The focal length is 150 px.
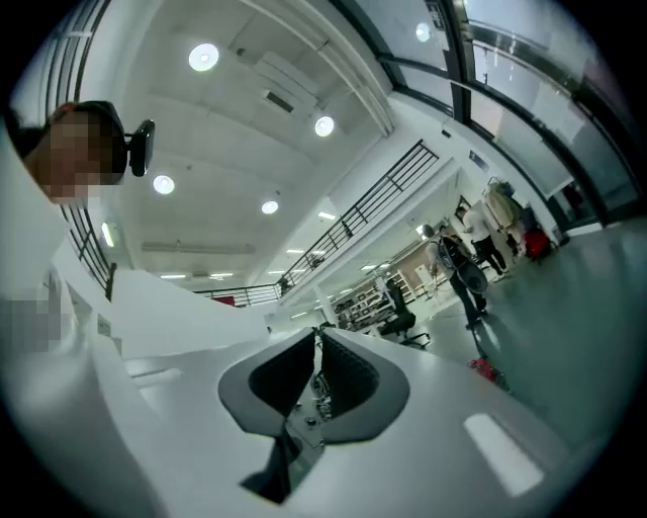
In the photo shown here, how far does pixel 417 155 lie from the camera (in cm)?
306.2

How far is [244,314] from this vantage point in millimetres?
3718

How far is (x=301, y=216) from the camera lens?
5.520m

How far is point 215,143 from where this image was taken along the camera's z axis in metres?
2.949

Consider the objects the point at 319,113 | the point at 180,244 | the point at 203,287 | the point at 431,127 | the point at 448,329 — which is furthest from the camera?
the point at 203,287

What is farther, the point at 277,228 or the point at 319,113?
the point at 277,228

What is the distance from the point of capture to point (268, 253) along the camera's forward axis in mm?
7014

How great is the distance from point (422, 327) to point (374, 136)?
5.034 meters

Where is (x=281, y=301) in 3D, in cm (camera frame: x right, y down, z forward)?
(-168.0, 197.7, 599.5)

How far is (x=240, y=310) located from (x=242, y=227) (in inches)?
135.78

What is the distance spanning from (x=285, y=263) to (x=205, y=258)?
13.843 feet

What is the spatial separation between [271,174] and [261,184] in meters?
0.484

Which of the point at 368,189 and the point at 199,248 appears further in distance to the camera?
the point at 199,248

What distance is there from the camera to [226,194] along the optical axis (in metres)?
4.322

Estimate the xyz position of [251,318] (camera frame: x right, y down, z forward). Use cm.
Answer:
(-196.7, 177.7, 380.6)

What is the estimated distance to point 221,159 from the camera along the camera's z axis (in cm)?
337.4

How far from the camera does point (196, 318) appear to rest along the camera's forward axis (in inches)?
105.02

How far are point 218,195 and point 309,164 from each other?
10.461 feet

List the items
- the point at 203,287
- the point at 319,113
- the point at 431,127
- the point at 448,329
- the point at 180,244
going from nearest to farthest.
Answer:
the point at 448,329 → the point at 431,127 → the point at 319,113 → the point at 180,244 → the point at 203,287

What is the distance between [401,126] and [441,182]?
77.93 inches

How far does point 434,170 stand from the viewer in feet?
8.581

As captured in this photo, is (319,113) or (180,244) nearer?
(319,113)

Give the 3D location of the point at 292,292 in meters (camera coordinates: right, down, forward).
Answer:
(-1.106, 1.450, 5.513)
